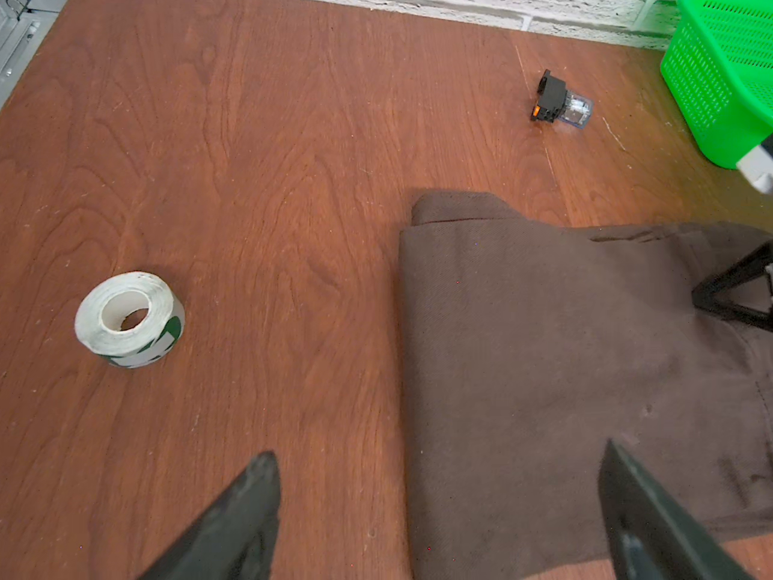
Does the tape roll appear somewhere other than left of the photo's centre?

no

When laying out callouts, which side of the tape roll, left or right, is farther from the gripper?

left

